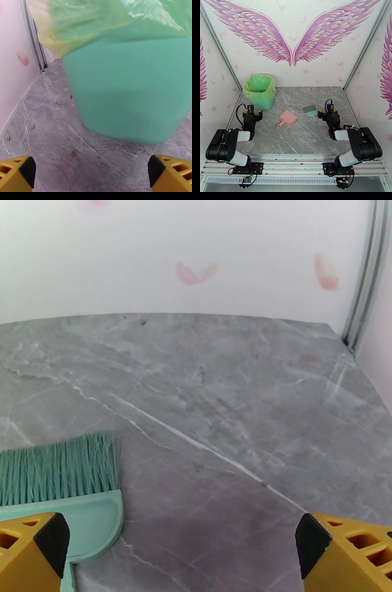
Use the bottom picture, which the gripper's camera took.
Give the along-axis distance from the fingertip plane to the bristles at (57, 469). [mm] About 106 mm.
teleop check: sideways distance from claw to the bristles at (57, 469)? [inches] Left: 4.4 in.
